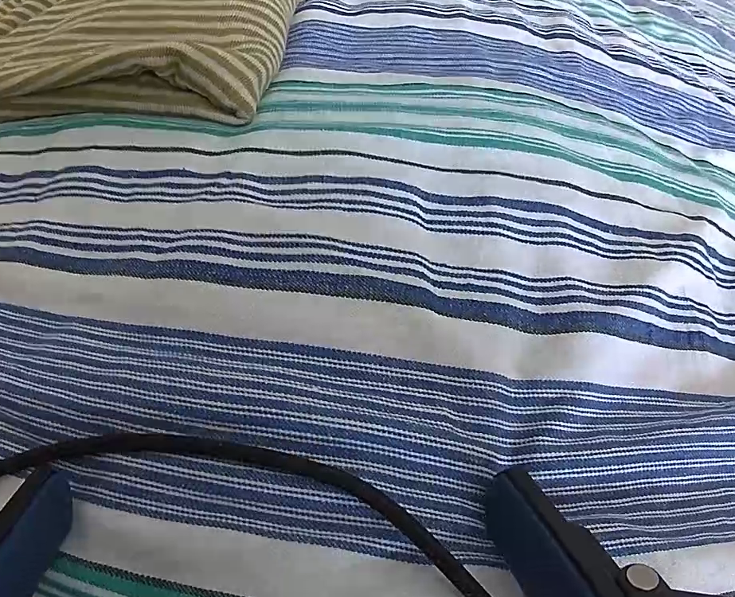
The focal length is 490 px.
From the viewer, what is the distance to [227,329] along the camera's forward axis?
0.402ft

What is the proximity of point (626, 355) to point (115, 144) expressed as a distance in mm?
189

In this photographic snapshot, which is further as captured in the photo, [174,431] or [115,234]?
[115,234]

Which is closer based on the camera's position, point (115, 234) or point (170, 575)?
point (170, 575)

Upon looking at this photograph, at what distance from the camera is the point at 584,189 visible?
166 millimetres

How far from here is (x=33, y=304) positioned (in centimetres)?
12.1

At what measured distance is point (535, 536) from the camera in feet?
0.28

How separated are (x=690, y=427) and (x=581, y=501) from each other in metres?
0.05

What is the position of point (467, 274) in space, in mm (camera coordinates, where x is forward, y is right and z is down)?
(140, 29, -7)

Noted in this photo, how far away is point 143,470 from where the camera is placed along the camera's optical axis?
0.10 m

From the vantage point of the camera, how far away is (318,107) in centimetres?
18.0

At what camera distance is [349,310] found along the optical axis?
0.13 m

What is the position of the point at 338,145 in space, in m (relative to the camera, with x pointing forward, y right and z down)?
(0.166, -0.009, -0.054)

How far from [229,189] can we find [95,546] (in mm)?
112

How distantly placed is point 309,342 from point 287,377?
0.036ft

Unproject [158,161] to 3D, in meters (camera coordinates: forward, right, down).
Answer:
(0.157, -0.072, -0.049)

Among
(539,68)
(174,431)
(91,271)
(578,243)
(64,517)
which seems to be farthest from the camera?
(539,68)

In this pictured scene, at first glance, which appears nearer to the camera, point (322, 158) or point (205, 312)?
point (205, 312)

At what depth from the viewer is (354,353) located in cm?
12.3

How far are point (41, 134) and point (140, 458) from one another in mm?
153

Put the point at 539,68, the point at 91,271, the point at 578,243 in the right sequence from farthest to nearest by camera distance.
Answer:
the point at 539,68 → the point at 578,243 → the point at 91,271

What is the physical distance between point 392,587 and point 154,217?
4.91 inches

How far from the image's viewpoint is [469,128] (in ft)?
0.59
